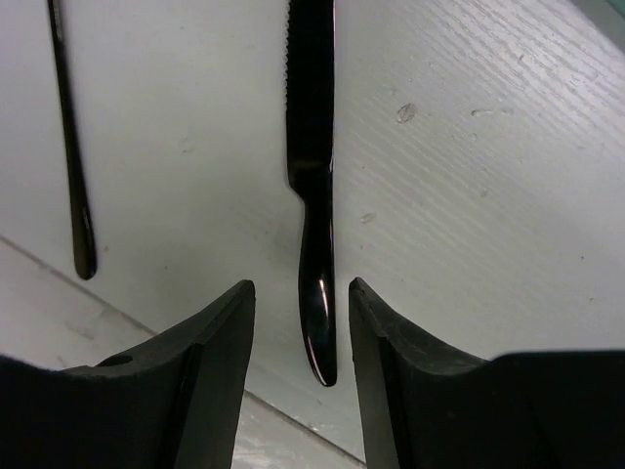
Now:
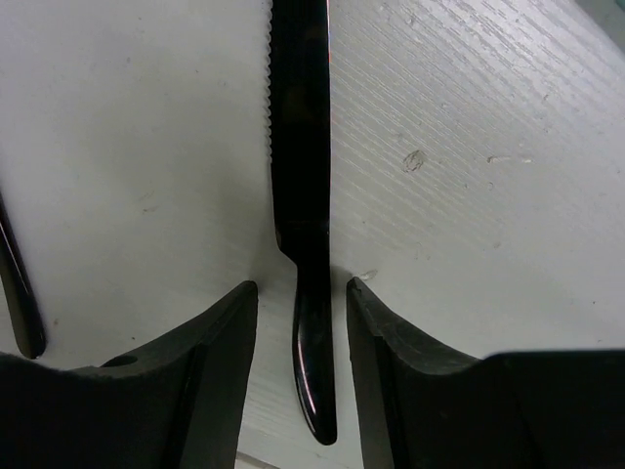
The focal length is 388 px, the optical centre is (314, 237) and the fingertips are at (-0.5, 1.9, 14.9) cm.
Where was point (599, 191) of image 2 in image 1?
[576, 144]
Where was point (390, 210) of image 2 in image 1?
[386, 157]
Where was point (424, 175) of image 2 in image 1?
[415, 126]
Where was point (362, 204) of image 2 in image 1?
[362, 151]
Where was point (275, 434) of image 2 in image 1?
[282, 376]
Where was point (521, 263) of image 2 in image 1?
[508, 212]
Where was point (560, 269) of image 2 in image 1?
[545, 220]
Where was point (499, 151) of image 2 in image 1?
[481, 106]
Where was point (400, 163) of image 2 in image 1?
[395, 115]
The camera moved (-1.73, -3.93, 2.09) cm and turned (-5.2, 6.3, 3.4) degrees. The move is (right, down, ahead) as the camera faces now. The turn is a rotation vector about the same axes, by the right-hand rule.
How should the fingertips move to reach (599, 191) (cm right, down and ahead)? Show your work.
Same point in image 1: (576, 144)
Lens distortion: small
With the camera's turn undone = (576, 144) rotated by (5.2, -6.3, -3.4) degrees = (517, 99)
Disparity in y = 99 - 191 = -92 px
Pixels from centre = 99 - 237 = -138 px
Depth = (focal length * move down - pixels from centre * move ahead) / disparity = (388 * (-3.93) - (-138) * 2.09) / (-92) = (-1524.84 - (-288.42)) / (-92) = -1236.42 / (-92) = 13.4 cm
Right of the camera: about 10.0 cm
Down from the camera: about -1.6 cm
Offset = (right, down, depth) - fingertips = (10.0, -1.6, 13.4) - (-0.5, 1.9, 14.9) = (10.5, -3.5, -1.5) cm
Between the fingers? no
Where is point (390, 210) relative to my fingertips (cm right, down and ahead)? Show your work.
Same point in image 1: (386, 157)
Lens distortion: small
With the camera's turn undone = (386, 157) rotated by (5.2, -6.3, -3.4) degrees = (338, 118)
Disparity in y = 118 - 210 = -92 px
Pixels from centre = 118 - 237 = -119 px
Depth = (focal length * move down - pixels from centre * move ahead) / disparity = (388 * (-3.93) - (-119) * 2.09) / (-92) = (-1524.84 - (-248.71)) / (-92) = -1276.13 / (-92) = 13.9 cm
Right of the camera = (x - centre x) * depth / focal length = (390 - 314) * 13.9 / 388 = 2.7 cm
Down from the camera = (y - centre y) * depth / focal length = (210 - 237) * 13.9 / 388 = -1.0 cm
Offset = (right, down, depth) - fingertips = (2.7, -1.0, 13.9) - (-0.5, 1.9, 14.9) = (3.2, -2.9, -1.0) cm
Between the fingers? no
